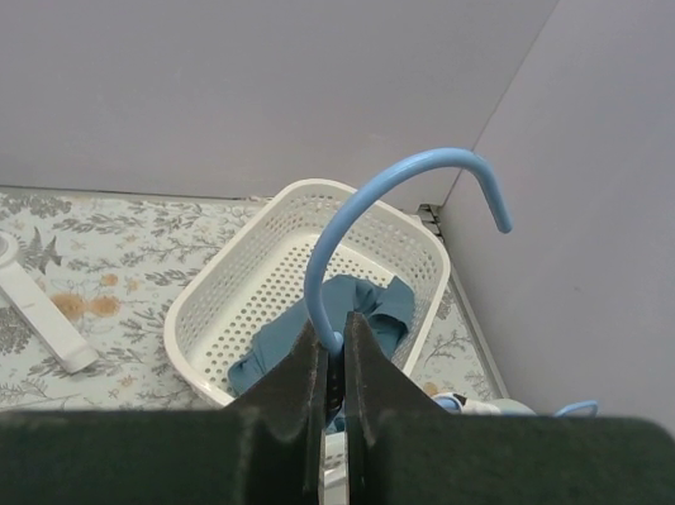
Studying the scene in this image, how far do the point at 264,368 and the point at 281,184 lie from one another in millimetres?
339

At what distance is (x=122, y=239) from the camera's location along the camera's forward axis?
2.088 feet

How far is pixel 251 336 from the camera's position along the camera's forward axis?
58.4 centimetres

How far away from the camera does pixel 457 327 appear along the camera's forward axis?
2.266 feet

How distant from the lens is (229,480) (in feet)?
0.11

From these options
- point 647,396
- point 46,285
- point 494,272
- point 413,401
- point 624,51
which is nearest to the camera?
point 413,401

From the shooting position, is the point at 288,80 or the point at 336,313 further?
the point at 288,80

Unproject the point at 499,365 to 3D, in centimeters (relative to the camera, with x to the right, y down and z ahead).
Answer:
(23.0, 16.0, 69.8)

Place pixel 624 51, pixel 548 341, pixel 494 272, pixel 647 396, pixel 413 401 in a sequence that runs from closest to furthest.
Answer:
pixel 413 401 → pixel 647 396 → pixel 624 51 → pixel 548 341 → pixel 494 272

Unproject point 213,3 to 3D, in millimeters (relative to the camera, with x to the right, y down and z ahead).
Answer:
(-138, -278, 556)

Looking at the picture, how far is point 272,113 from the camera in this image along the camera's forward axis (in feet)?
2.21

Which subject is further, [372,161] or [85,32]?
[372,161]

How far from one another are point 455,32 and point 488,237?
0.29m

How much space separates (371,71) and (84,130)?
37.7cm

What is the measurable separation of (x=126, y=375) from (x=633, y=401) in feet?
1.72

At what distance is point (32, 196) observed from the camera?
64.7 centimetres

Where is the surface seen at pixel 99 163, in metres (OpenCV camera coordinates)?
(-0.322, -0.120, 0.673)

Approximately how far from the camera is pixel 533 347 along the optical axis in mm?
636

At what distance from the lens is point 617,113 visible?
53.3 cm

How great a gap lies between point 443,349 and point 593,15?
440mm

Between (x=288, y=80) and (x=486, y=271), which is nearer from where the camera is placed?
(x=288, y=80)

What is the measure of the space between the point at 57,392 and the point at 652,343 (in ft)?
1.94

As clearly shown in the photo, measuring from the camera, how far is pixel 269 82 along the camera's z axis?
63.8 centimetres
